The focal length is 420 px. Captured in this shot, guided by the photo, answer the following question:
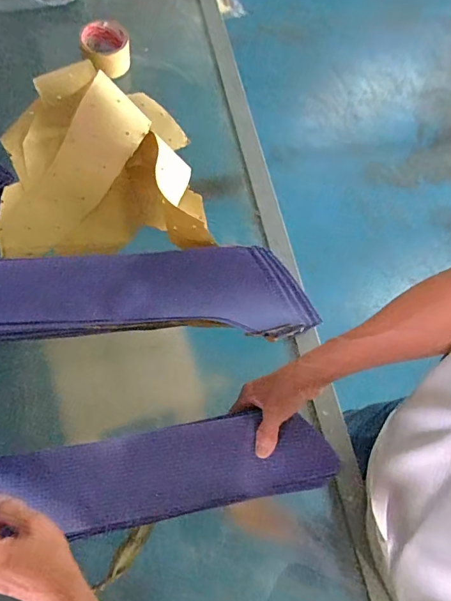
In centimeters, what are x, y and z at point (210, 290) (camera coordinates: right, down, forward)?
(-2.5, -1.2, 59.1)

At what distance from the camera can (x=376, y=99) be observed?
1708 mm

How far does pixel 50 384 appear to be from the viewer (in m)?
0.732

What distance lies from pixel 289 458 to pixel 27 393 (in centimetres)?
47.4

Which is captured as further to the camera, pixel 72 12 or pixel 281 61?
pixel 281 61

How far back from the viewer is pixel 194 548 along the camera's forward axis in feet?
2.460

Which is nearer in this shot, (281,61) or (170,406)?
(170,406)

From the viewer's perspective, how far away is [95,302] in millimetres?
558

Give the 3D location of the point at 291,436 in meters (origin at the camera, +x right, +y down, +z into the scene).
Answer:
(0.076, 0.167, 0.519)

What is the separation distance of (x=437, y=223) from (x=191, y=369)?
118.5 cm

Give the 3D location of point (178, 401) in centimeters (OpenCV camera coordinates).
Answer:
(-9.7, 19.9, 81.0)

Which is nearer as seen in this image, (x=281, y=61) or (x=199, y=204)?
(x=199, y=204)

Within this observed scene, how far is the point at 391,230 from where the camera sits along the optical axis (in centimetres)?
159.3

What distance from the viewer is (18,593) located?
35.4 centimetres

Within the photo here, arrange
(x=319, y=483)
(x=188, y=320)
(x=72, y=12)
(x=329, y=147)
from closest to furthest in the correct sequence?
(x=319, y=483)
(x=188, y=320)
(x=72, y=12)
(x=329, y=147)

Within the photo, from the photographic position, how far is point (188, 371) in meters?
0.816

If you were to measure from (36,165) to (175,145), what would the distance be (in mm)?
231

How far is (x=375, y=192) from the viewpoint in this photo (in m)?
1.631

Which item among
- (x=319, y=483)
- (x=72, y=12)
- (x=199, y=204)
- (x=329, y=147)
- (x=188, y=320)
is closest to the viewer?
(x=319, y=483)

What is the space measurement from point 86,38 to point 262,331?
1.967ft

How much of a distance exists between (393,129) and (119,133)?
1377 mm

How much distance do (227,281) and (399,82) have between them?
158.5 centimetres

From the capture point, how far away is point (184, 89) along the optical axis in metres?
0.801
